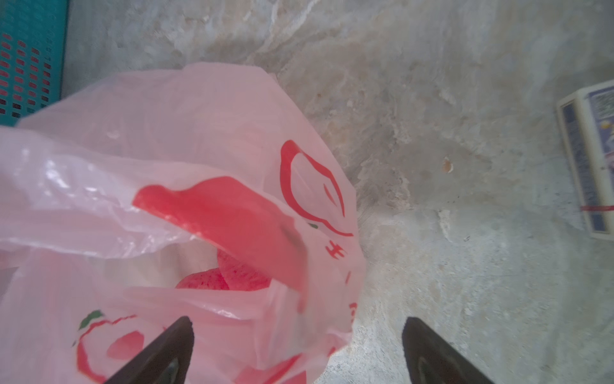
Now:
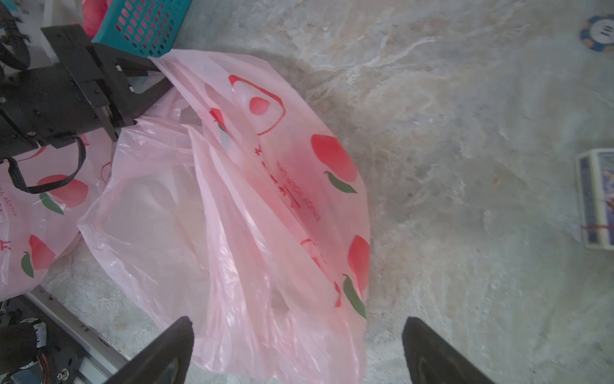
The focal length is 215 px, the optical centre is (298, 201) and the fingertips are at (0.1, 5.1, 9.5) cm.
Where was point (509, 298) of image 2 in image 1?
[492, 324]
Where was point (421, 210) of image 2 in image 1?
[359, 227]
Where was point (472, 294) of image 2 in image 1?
[443, 326]
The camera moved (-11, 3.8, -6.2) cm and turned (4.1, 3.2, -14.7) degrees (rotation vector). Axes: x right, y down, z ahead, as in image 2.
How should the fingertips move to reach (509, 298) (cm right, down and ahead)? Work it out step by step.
Match in image 1: (492, 324)
Lens distortion: small
Corrected for the turn = (492, 324) rotated by (-4.1, -3.2, 14.7) degrees = (442, 384)
Disparity in y = 384 - 298 = 86 px
Pixels from centre = 384 - 201 = 183 px
Depth = (focal length * move down - pixels from centre * move ahead) / disparity = (215 * 3.8 - 183 * (-6.2)) / 86 = (817 - (-1134.6)) / 86 = 1951.6 / 86 = 22.7 cm
Right of the camera ≈ 22.4 cm
Down from the camera ≈ 9.5 cm
From the fingertips = (right, down, depth) - fingertips = (22.4, 9.5, 22.7) - (0.1, 5.1, 9.5) = (22.3, 4.4, 13.2) cm
If I closed now, would that point be between the fingertips? no
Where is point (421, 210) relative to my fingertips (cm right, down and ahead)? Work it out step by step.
Match in image 1: (359, 227)
Lens distortion: small
Corrected for the turn = (359, 227) rotated by (-4.1, -3.2, 14.7) degrees = (337, 255)
Disparity in x = 337 - 421 = -84 px
Pixels from centre = 337 - 298 = 39 px
Depth = (focal length * move right - pixels from centre * move ahead) / disparity = (215 * (-11) - 39 * (-6.2)) / (-84) = (-2365 - (-241.8)) / (-84) = -2123.2 / (-84) = 25.3 cm
Right of the camera ≈ 14.6 cm
Down from the camera ≈ 0.9 cm
From the fingertips = (right, down, depth) - fingertips = (14.6, 0.9, 25.3) - (0.1, 5.1, 9.5) = (14.5, -4.2, 15.8) cm
If I closed now, would that point be between the fingertips? no
